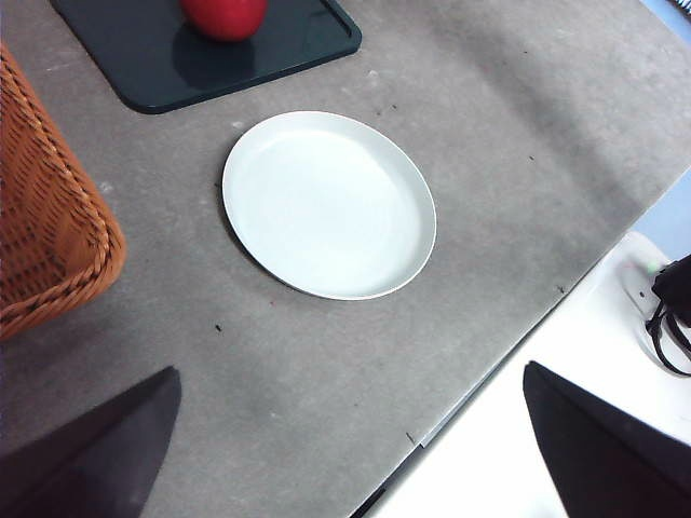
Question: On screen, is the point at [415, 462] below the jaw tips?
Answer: yep

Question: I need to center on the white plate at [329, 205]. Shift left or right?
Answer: left

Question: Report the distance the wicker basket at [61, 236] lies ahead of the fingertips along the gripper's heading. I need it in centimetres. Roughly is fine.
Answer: 19 cm

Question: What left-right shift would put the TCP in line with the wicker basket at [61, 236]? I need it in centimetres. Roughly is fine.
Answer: left 19 cm

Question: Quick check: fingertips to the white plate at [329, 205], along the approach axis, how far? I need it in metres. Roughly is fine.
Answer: 0.31 m

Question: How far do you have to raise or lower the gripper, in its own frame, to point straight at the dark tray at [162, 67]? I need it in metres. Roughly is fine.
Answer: up 0.08 m

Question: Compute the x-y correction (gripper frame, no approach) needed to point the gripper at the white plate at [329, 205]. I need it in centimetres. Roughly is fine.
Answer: left 2 cm, down 3 cm

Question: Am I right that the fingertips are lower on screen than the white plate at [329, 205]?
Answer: yep

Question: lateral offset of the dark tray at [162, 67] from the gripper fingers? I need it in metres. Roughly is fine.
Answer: left 0.17 m

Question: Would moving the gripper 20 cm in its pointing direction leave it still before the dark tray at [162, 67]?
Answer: yep

